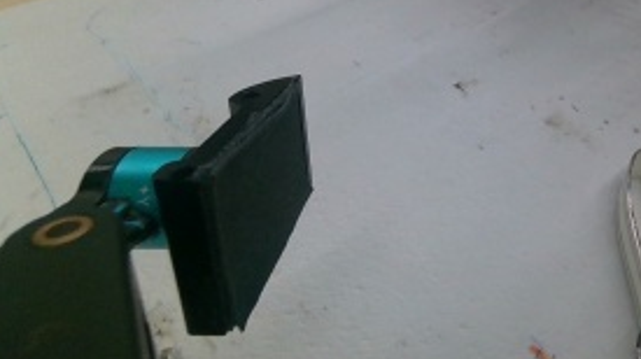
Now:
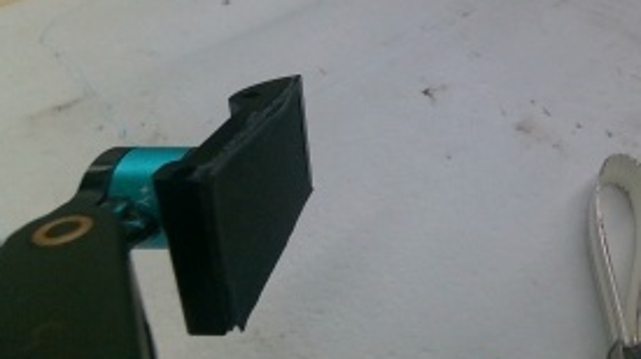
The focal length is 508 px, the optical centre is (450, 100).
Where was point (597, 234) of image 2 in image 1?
[627, 223]
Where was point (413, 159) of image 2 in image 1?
[447, 148]
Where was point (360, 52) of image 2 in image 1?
[392, 46]
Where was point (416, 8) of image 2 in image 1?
[445, 6]
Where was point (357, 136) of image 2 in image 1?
[392, 125]
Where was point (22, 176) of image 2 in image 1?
[75, 153]
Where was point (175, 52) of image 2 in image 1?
[215, 42]
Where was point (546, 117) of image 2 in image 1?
[574, 113]
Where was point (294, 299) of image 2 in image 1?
[336, 275]
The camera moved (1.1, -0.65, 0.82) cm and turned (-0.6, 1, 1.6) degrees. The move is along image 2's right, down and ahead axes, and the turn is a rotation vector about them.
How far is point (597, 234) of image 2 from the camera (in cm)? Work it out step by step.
Match in image 1: (627, 223)
Lens distortion: small
Without the rotation = (627, 223) rotated by (0.6, -1, -1.6) degrees = (620, 212)
Shift in x = 620 − 597 = 23 px
Pixels from centre = 620 − 450 = 170 px
Depth = (focal length × move right − pixels from centre × move ahead) / shift = (508 × 1.1 − 170 × 0.82) / 23 = (558.8 − 139.4) / 23 = 419.4 / 23 = 18.2 cm
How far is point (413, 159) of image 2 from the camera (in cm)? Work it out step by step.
Match in image 1: (447, 148)
Lens distortion: small
Without the rotation = (447, 148) rotated by (0.6, -1, -1.6) degrees = (439, 143)
Shift in x = 439 − 413 = 26 px
Pixels from centre = 439 − 450 = -11 px
Depth = (focal length × move right − pixels from centre × move ahead) / shift = (508 × 1.1 − (-11) × 0.82) / 26 = (558.8 − (-9.02)) / 26 = 567.82 / 26 = 21.8 cm
